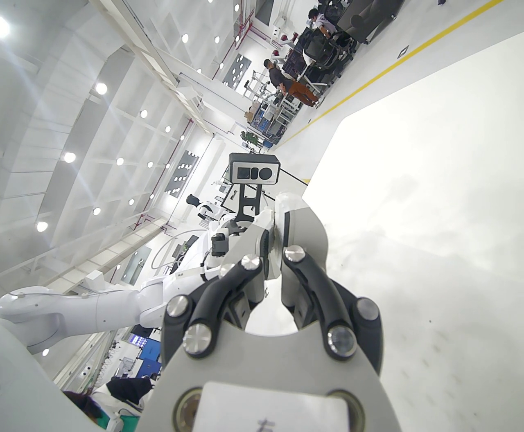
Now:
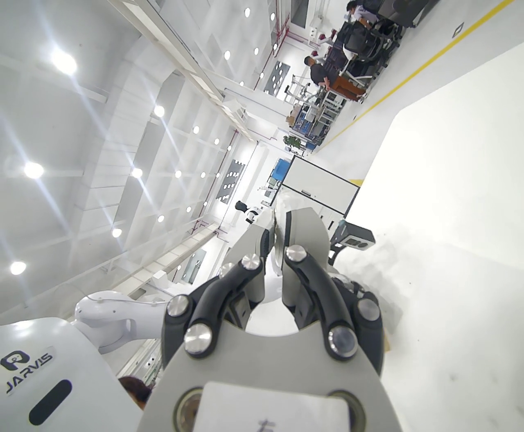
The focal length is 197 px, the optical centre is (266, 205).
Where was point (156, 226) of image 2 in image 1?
[91, 219]
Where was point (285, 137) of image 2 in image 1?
[242, 132]
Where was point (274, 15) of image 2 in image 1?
[239, 7]
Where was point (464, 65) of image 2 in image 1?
[403, 84]
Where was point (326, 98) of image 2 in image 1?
[285, 99]
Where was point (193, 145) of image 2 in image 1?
[140, 131]
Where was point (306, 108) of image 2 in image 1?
[265, 106]
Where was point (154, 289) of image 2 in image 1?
[88, 291]
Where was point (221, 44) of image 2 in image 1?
[179, 26]
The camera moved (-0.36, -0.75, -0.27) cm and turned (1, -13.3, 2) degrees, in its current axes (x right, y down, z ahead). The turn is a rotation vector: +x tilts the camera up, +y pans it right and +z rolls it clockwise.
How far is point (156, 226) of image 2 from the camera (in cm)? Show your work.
In image 1: (91, 219)
Lens distortion: too large to triangulate
Estimated depth ≈ 525.8 cm
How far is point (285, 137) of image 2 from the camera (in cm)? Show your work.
In image 1: (242, 132)
Lens distortion: small
With the camera's turn undone = (242, 132) rotated by (-1, 13.3, -2) degrees = (285, 136)
Disparity in y = 136 - 137 = -1 px, too small to triangulate
Estimated depth ≈ 625.3 cm
